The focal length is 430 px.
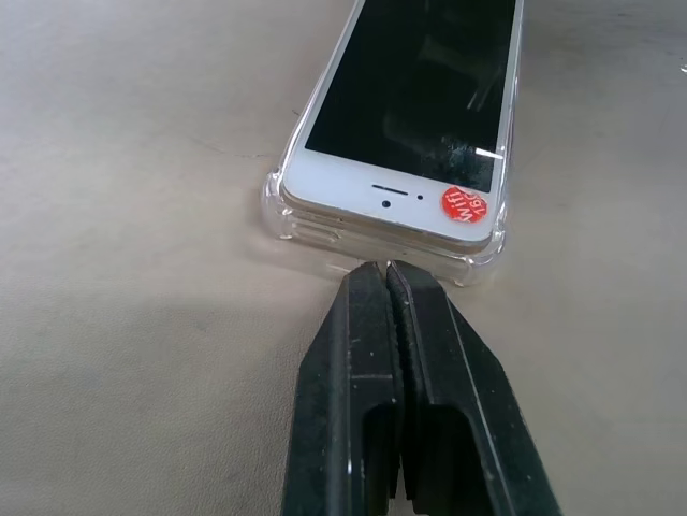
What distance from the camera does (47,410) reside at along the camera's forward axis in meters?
0.087

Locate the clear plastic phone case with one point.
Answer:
[311,229]

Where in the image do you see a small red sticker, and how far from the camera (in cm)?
[465, 201], 10.6 cm

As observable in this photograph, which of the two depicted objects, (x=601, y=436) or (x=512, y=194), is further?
(x=512, y=194)

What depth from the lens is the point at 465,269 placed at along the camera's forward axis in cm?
10.7

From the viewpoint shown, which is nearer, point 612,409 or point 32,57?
point 612,409

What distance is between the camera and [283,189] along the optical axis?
103 millimetres

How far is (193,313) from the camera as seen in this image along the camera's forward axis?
99 mm

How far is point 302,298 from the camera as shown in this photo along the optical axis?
0.104m

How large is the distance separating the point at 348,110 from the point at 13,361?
100 mm

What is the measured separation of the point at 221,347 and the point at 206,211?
0.039 metres

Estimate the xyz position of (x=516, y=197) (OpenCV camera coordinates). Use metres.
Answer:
(0.050, -0.018, 0.123)

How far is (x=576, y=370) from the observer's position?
97 mm

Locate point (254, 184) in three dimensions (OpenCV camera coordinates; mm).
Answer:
(-25, -21, 119)

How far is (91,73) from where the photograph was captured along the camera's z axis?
0.135m

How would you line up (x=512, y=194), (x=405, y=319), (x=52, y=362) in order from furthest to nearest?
(x=512, y=194) → (x=52, y=362) → (x=405, y=319)

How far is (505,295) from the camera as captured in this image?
10.8cm

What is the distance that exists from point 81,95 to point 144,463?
0.112 m

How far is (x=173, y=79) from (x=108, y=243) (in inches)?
2.42
